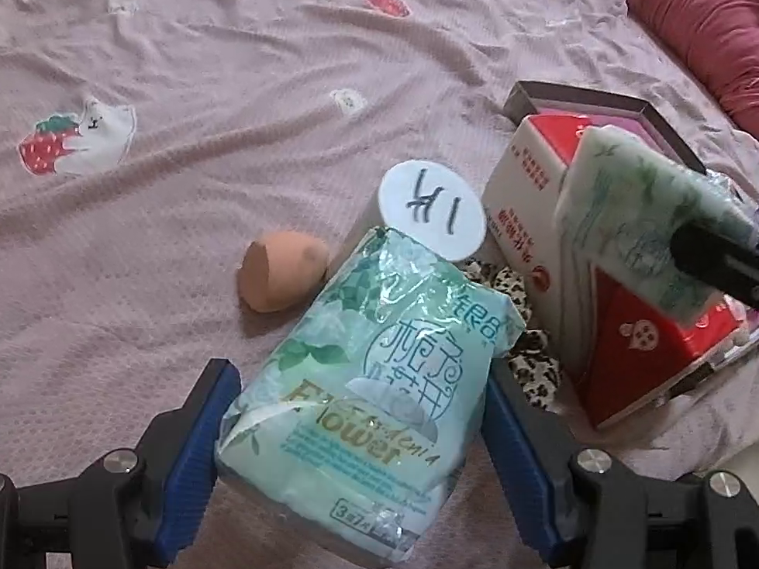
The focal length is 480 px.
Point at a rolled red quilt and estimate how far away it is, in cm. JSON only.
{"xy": [715, 9], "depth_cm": 64.2}
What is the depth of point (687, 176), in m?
0.139
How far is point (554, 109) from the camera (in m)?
0.444
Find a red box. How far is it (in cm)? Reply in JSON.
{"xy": [606, 304], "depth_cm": 23.1}
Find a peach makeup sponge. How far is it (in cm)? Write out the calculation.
Location: (281, 273)
Opposite edges: (284, 229), (284, 312)
Size in pixels = 312 − 229 = 83 px
Physical size ≈ 4.3 cm
Distance from the camera = focal length × physical size ÷ size in pixels = 480 × 4.3 ÷ 83 = 24.9 cm
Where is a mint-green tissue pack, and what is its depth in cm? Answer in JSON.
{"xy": [366, 389], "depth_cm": 9.9}
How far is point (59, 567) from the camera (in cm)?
13.9
